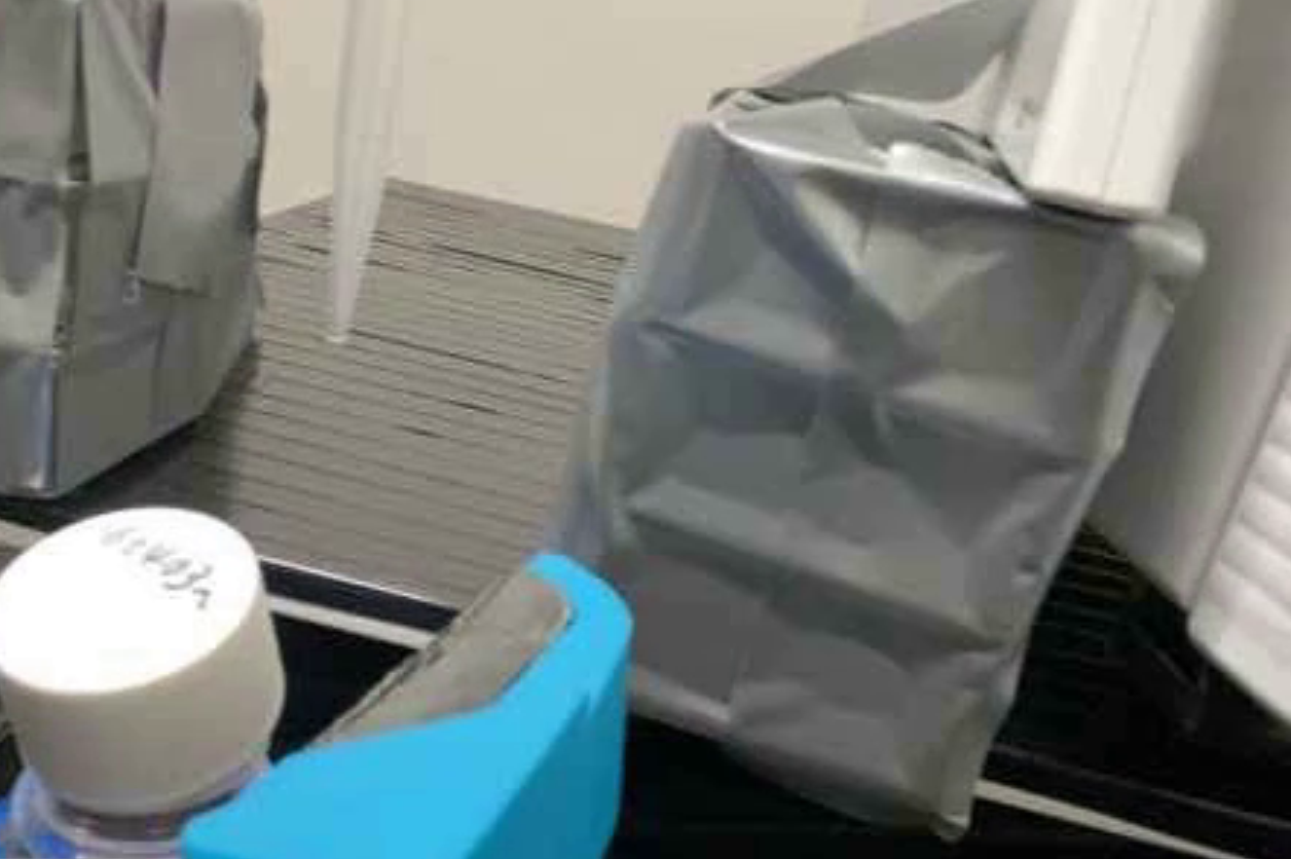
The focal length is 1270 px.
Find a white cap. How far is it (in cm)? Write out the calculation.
Pixel: (129, 635)
Edge pixels: (99, 519), (171, 808)
Size in pixels = sqrt((171 - 99)^2 + (808 - 519)^2) = 298 px
Actual size: about 4.4 cm
Distance from the camera = focal length * actual size / size in pixels = 1270 * 4.4 / 298 = 18.8 cm
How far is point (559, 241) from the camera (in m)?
0.717
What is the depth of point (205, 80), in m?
0.310
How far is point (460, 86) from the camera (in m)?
0.796
